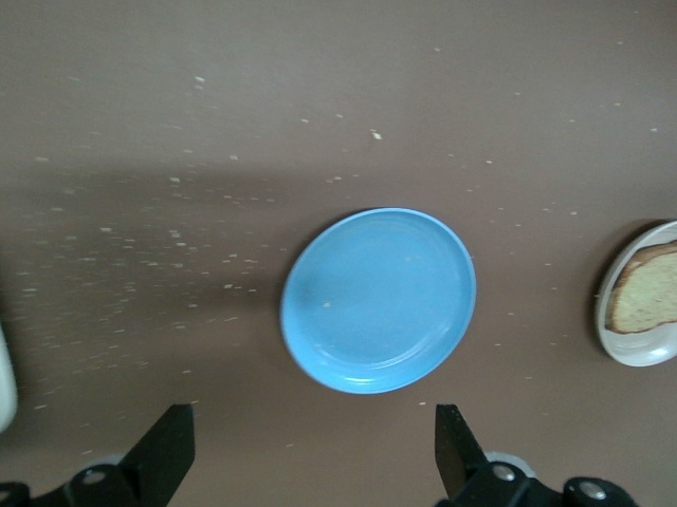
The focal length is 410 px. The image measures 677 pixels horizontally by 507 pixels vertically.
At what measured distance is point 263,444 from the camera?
0.448 metres

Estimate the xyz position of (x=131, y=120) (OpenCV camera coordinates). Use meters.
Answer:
(-0.167, -0.109, 0.322)

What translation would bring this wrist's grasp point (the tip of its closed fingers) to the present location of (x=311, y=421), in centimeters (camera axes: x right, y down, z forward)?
(-2.4, 12.1, 29.1)

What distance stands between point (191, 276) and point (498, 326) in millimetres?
347

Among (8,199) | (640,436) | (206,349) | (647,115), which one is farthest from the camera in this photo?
(640,436)

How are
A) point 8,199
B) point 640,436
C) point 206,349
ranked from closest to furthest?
point 8,199 → point 206,349 → point 640,436

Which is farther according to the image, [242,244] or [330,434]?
[330,434]

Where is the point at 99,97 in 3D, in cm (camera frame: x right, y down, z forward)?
(-18.6, -12.3, 31.1)

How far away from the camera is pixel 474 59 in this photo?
378 millimetres

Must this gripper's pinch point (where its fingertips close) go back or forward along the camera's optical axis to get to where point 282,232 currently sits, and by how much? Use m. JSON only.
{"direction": "forward", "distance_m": 0.216}

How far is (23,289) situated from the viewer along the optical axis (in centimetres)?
33.8

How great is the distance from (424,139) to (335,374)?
25.1 cm

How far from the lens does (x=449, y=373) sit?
1.593 ft

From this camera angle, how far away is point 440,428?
14.1 centimetres

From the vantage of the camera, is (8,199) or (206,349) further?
(206,349)

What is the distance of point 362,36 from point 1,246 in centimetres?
34.1

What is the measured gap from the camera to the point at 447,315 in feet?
1.445

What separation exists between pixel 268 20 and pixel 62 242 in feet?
0.809

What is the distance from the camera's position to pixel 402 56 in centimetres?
36.0

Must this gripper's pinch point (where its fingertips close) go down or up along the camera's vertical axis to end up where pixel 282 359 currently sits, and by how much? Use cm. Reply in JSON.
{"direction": "down", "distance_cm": 4.2}

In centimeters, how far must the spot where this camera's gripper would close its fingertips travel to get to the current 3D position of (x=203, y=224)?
24.4

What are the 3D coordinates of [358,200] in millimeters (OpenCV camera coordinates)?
(15, -55, 390)

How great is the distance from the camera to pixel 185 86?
324 mm

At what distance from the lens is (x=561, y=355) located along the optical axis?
52.5 centimetres

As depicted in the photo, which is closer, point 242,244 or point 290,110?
point 290,110

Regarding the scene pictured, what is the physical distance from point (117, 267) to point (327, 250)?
18.4 cm

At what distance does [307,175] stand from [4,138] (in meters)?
0.231
